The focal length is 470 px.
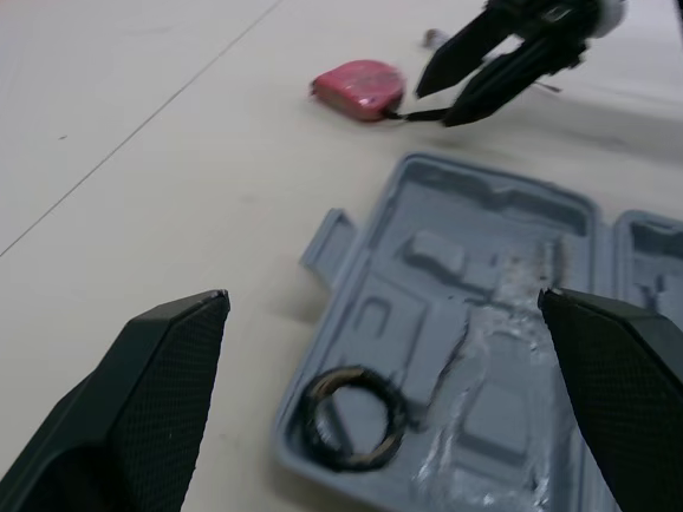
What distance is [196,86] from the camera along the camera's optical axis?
0.396m

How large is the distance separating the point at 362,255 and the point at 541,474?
128mm

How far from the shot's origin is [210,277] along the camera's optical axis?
0.261 meters

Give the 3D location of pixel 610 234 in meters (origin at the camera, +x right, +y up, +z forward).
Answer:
(0.152, 0.012, 0.260)

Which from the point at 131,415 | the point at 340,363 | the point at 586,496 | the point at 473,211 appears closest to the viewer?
the point at 131,415

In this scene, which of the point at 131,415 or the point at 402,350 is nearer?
the point at 131,415

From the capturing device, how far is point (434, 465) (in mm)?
184

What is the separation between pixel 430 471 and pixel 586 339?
12.2cm

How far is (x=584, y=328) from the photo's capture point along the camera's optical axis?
3.29 inches

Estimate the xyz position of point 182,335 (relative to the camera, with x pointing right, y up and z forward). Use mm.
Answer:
(-26, -13, 77)

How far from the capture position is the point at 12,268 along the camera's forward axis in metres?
0.270

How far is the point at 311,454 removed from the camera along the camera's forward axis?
0.180 metres

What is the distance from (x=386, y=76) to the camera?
37.3 cm

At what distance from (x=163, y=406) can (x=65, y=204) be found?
28.6 centimetres

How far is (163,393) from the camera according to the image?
70 millimetres

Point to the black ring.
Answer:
(351, 419)

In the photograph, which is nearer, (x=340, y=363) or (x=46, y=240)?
(x=340, y=363)

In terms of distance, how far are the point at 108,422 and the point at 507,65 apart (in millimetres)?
312
